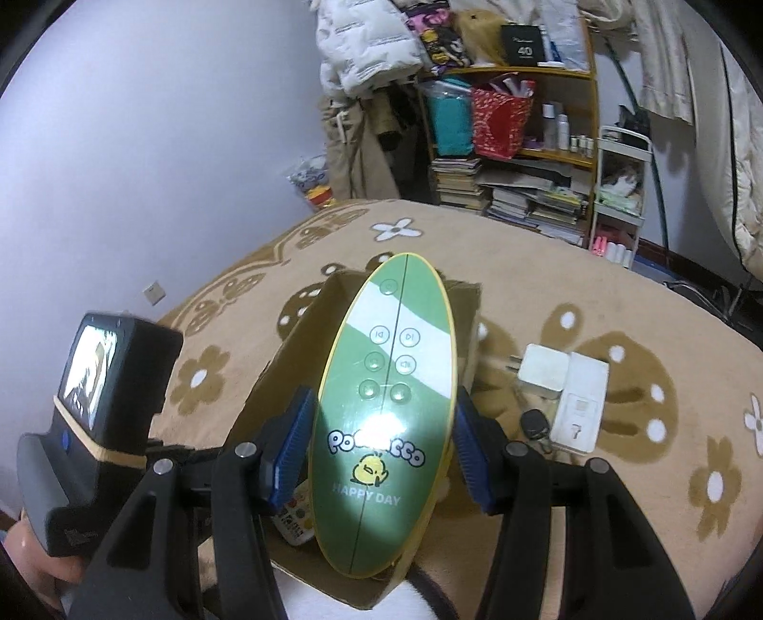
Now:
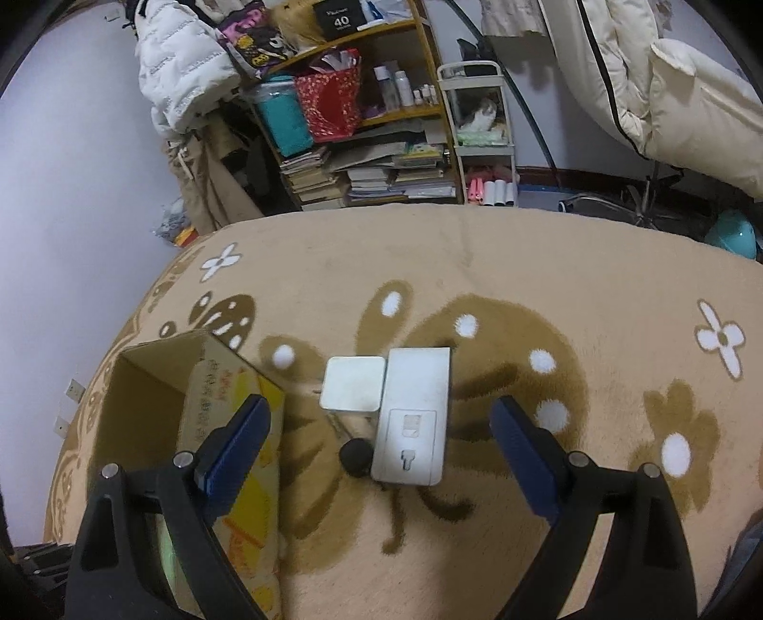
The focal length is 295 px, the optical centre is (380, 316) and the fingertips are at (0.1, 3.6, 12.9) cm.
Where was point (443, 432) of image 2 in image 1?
[599, 418]
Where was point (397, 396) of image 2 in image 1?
[574, 385]
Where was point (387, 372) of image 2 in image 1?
[569, 367]
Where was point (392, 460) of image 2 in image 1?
[565, 429]
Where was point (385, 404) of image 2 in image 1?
[566, 388]
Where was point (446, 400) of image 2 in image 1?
[603, 398]
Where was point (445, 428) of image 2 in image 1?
[600, 416]
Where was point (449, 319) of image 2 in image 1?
[606, 345]
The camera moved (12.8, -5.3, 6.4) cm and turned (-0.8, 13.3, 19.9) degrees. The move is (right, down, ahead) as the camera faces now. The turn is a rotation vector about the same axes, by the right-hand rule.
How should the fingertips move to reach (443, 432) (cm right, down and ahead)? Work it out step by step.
Same point in image 1: (599, 418)
Lens distortion: significant, but it mostly cancels in the depth
Without the rotation = (599, 418) rotated by (0.8, -13.3, -19.9) degrees = (524, 341)
Disparity in y = 341 - 432 = -91 px
Pixels from centre = 341 - 316 = 25 px
Depth = (focal length * move down - pixels from centre * move ahead) / disparity = (295 * (-5.3) - 25 * 6.4) / (-91) = (-1563.5 - 160) / (-91) = -1723.5 / (-91) = 18.9 cm
Right of the camera: about 4.4 cm
Down from the camera: about 8.0 cm
From the fingertips = (right, down, depth) - fingertips = (4.4, 8.0, 18.9) - (0.1, 3.6, 12.9) = (4.3, 4.4, 6.0) cm
Between the fingers? no
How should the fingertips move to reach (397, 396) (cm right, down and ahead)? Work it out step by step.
Same point in image 1: (574, 385)
Lens distortion: too large to triangulate
Depth by eye: about 21.0 cm
Right of the camera = (x - centre x) * depth / focal length = (397 - 380) * 21.0 / 295 = 1.2 cm
Down from the camera = (y - centre y) * depth / focal length = (396 - 316) * 21.0 / 295 = 5.7 cm
From the fingertips = (right, down, depth) - fingertips = (1.2, 5.7, 21.0) - (0.1, 3.6, 12.9) = (1.1, 2.1, 8.1) cm
Between the fingers? no
